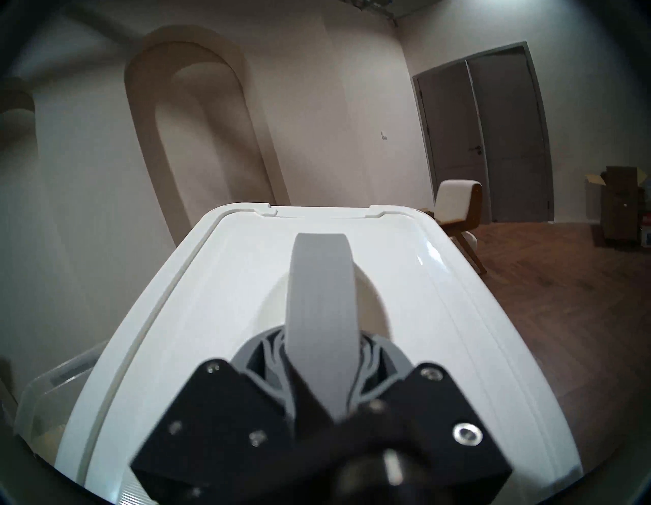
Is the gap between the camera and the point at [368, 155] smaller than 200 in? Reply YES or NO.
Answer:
YES
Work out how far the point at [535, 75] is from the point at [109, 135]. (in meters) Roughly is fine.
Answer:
About 4.14 m, straight-line.
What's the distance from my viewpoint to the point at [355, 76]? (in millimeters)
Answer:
About 2619 mm from the camera.
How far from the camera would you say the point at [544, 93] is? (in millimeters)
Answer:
2287 mm, roughly.
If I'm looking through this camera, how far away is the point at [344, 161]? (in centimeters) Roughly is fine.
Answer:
About 211 cm from the camera.
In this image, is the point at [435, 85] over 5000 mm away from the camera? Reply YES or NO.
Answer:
NO
